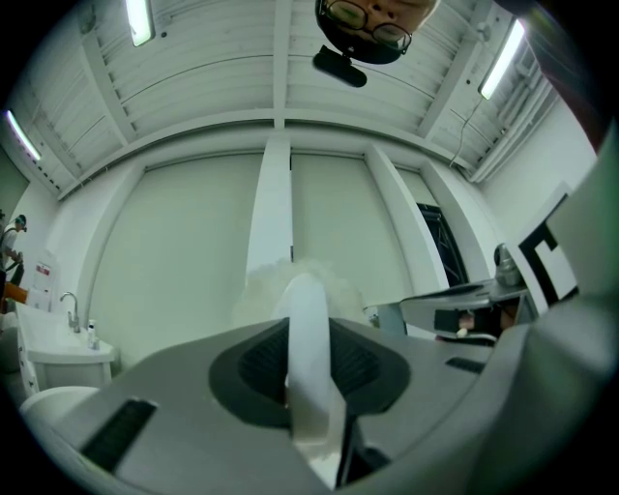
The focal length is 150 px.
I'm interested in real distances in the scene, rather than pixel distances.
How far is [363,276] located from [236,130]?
1.682 m

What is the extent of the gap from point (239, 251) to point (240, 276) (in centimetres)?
15.3

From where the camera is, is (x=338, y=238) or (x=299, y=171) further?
(x=299, y=171)

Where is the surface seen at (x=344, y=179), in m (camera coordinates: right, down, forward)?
(0.317, -0.588, 1.173)

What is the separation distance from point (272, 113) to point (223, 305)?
1556mm

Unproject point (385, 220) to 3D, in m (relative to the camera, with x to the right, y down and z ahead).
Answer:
(0.591, -0.202, 1.030)

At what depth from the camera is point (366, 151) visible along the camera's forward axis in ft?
4.325

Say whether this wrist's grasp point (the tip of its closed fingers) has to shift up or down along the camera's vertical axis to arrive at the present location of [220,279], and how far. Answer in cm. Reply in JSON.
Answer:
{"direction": "down", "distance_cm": 12.8}

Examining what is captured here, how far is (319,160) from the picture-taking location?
125.2 centimetres

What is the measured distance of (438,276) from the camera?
66.0 cm

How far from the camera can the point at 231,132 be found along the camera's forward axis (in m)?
1.077

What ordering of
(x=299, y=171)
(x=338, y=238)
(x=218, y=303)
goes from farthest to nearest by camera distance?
1. (x=299, y=171)
2. (x=338, y=238)
3. (x=218, y=303)

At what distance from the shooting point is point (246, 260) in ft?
2.603

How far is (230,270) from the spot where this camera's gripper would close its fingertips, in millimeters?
789

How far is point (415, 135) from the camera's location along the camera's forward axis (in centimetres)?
119.0

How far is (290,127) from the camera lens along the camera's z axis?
1.176 metres

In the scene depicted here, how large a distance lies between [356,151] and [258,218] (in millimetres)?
1297

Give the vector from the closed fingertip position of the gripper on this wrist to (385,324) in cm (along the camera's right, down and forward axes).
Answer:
(63.8, 59.3, 94.4)

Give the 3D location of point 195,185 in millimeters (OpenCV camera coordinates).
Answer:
(-944, -524, 997)

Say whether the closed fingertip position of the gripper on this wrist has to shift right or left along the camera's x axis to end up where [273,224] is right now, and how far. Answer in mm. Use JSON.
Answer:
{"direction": "left", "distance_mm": 185}

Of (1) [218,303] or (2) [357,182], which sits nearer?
(1) [218,303]

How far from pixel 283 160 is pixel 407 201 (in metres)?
0.931

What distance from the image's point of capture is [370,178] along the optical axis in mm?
1237

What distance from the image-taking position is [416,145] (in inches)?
53.77

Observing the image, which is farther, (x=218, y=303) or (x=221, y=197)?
(x=221, y=197)

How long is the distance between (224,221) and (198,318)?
1.993 feet

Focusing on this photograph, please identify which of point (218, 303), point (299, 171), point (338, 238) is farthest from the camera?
point (299, 171)
